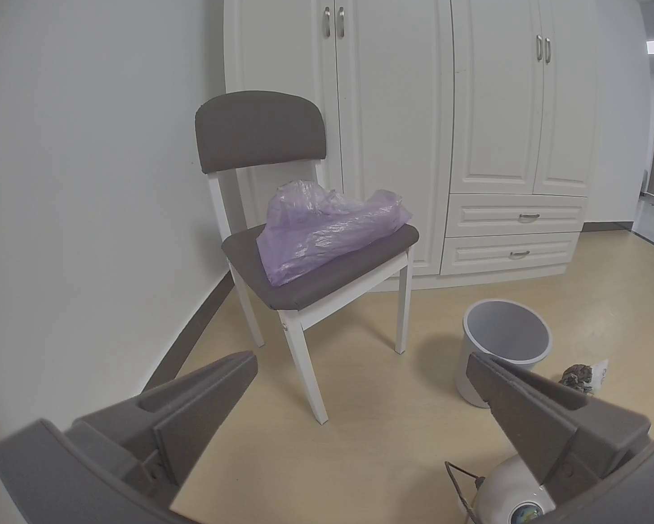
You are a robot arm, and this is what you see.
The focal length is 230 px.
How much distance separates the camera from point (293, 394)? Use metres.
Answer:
0.650 metres.
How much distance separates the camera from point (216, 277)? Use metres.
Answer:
1.068 metres.
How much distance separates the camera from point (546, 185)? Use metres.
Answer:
0.681 metres.
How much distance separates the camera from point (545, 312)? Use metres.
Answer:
0.715 metres.
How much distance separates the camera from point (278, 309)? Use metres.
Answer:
0.351 metres.
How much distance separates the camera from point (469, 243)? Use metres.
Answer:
0.855 metres.
